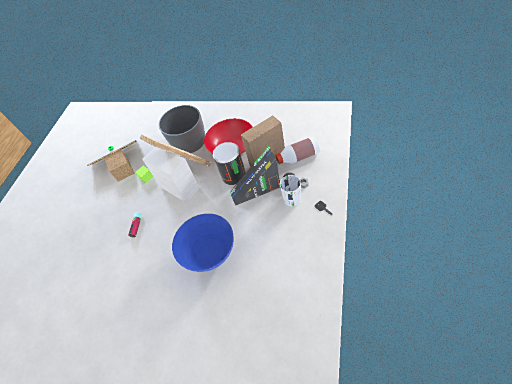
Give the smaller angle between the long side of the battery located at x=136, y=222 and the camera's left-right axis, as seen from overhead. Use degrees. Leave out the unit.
86

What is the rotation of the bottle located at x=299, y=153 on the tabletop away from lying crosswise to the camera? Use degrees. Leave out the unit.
20

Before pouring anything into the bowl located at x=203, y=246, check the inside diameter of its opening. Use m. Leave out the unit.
0.150

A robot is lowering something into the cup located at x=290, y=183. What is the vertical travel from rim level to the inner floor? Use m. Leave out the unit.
0.070

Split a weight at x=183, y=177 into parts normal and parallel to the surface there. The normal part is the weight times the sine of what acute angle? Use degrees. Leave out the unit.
0

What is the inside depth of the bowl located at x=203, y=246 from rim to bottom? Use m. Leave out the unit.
0.069

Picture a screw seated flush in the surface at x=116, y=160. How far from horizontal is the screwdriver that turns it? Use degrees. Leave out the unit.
90

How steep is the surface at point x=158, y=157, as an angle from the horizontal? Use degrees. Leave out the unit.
0

